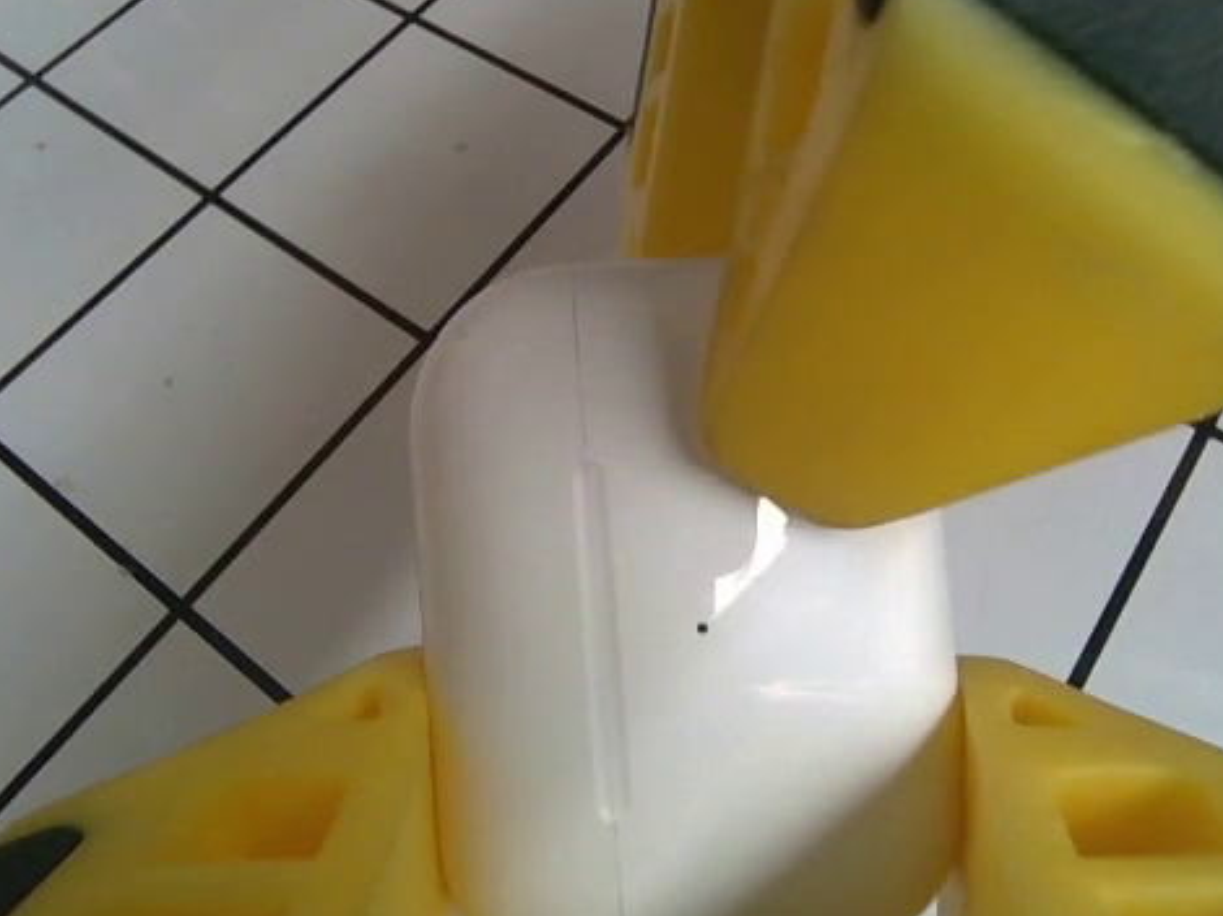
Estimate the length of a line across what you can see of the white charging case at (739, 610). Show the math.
Physical span ≈ 4.2 cm
Edge pixels: (421, 629), (949, 598)
Span in pixels = √((949 − 421)² + (629 − 598)²) = 529 px
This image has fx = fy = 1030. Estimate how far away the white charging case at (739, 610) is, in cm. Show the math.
Depth = focal length × physical span ÷ span in pixels = 1030 × 4.2 ÷ 529 = 8.2 cm
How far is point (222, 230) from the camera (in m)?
0.336
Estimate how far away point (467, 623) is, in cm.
7.8
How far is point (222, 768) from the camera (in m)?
0.069
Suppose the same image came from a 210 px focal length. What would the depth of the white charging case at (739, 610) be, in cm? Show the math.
Depth = focal length × physical span ÷ span in pixels = 210 × 4.2 ÷ 529 = 1.7 cm
